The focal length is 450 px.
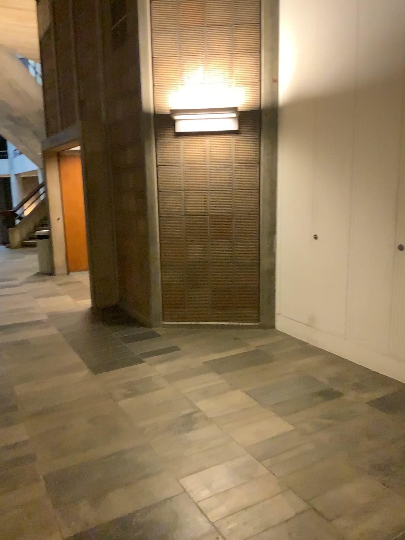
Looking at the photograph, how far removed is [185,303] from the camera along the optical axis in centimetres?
475

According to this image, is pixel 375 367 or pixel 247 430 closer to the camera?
pixel 247 430

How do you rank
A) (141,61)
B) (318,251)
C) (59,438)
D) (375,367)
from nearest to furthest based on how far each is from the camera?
1. (59,438)
2. (375,367)
3. (318,251)
4. (141,61)

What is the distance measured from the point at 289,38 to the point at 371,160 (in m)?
1.47

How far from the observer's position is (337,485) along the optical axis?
7.33 feet

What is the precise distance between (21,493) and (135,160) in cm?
320

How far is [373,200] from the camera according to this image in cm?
340

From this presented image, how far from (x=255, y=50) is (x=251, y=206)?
4.82 feet

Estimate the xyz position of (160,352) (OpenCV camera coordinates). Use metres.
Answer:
(-0.38, 0.80, 4.07)

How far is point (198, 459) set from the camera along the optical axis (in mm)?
2465

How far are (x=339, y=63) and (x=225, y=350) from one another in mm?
2588

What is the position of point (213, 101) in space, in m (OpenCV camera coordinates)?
(0.11, -1.58, 4.34)

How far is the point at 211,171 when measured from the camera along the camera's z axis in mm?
4461

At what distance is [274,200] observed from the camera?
174 inches

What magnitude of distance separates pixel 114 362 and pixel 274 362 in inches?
54.0

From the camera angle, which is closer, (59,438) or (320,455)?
(320,455)

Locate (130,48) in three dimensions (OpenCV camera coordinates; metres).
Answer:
(-0.69, -2.10, 4.37)

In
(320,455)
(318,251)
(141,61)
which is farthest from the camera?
(141,61)

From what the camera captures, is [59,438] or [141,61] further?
[141,61]

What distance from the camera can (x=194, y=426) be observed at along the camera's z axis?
2.81m

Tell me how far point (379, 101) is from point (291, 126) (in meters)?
1.01

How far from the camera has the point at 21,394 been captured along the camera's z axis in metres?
3.29

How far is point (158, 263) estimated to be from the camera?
15.2 ft
